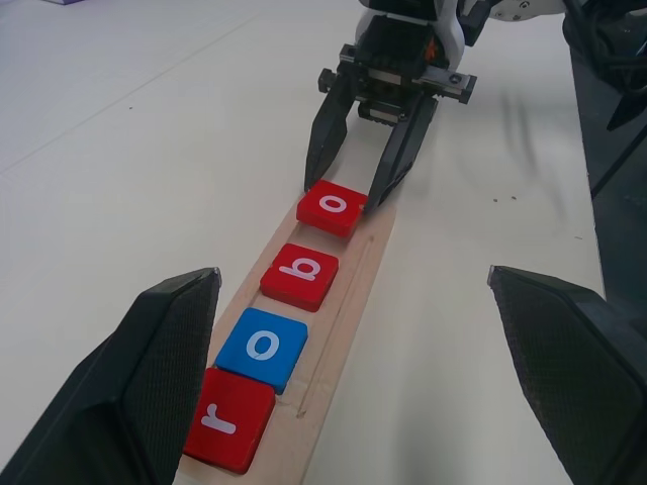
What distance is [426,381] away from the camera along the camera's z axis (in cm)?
16.7

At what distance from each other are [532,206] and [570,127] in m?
0.113

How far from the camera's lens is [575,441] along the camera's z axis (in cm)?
7.0

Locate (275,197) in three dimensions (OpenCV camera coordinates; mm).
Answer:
(-29, -29, 253)

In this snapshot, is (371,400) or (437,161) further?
(437,161)

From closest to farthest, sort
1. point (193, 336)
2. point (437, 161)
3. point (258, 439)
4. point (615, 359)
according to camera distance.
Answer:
1. point (615, 359)
2. point (193, 336)
3. point (258, 439)
4. point (437, 161)

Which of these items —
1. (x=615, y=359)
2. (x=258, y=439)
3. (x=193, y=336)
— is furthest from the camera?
(x=258, y=439)

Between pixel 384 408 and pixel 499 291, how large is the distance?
8.2 centimetres

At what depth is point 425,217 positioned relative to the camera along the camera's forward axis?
23.7 cm

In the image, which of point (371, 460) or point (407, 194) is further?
point (407, 194)

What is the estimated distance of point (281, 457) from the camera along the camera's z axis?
137mm

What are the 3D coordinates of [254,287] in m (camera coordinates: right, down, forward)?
(-0.032, 0.021, 0.193)

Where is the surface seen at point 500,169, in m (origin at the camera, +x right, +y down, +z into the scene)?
(0.122, -0.051, 0.272)

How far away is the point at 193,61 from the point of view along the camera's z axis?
1.386ft

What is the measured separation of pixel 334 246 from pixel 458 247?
6.8cm

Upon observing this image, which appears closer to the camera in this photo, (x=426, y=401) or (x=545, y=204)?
(x=426, y=401)

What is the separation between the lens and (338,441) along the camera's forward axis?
0.150 metres

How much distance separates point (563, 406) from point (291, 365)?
4.07 inches

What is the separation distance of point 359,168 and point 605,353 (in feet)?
0.735

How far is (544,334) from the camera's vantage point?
0.260 feet

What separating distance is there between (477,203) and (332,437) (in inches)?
6.47

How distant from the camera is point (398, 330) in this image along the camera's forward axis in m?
0.183

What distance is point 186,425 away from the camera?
0.258 ft
